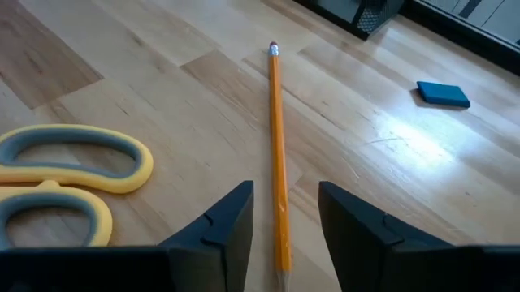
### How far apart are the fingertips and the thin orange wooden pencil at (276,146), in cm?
5.8

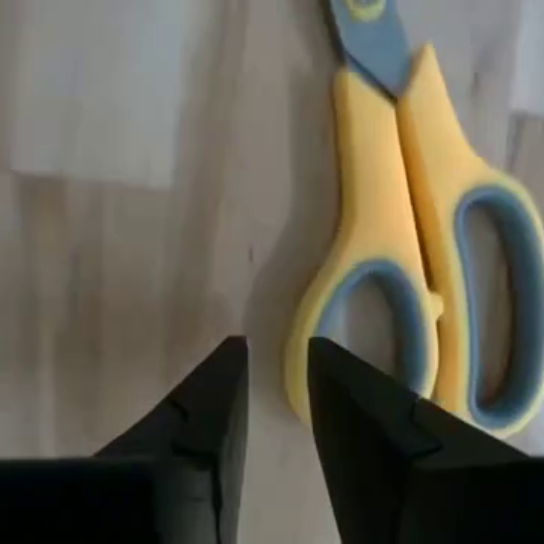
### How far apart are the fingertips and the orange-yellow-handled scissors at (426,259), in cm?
4.5

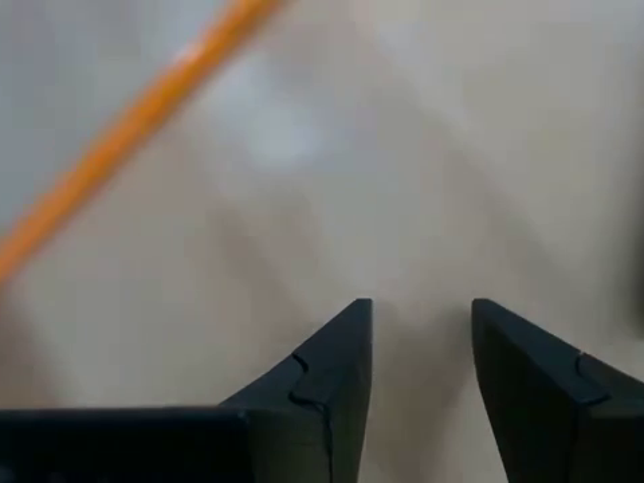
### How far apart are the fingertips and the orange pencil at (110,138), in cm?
11.1

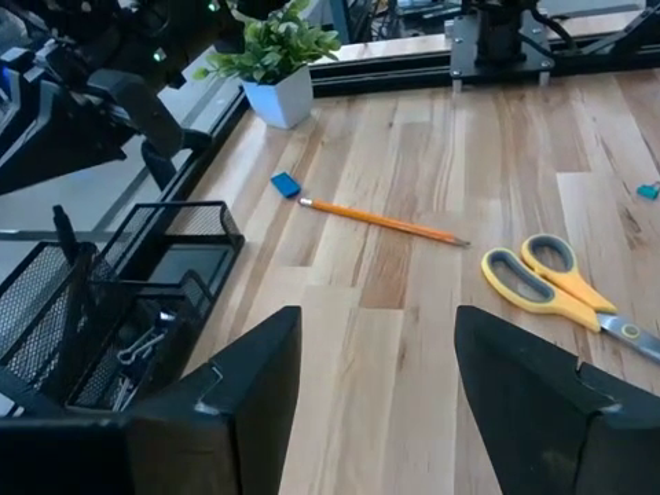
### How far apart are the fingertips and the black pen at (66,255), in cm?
31.1

